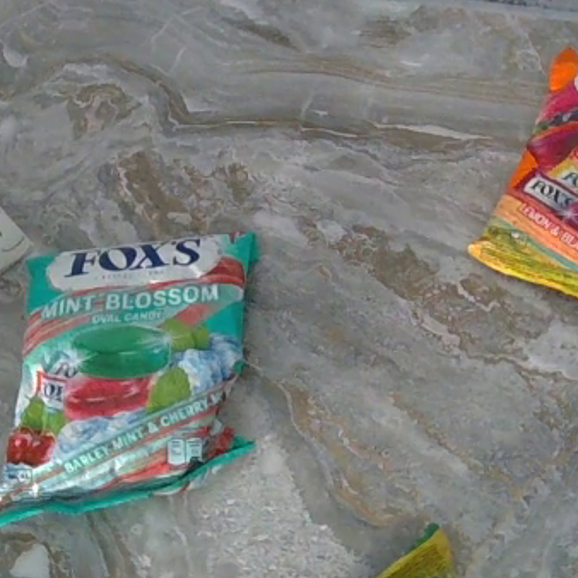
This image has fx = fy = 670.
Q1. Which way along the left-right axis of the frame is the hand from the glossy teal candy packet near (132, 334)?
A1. right

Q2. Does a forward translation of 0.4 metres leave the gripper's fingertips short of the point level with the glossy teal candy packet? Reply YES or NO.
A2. NO

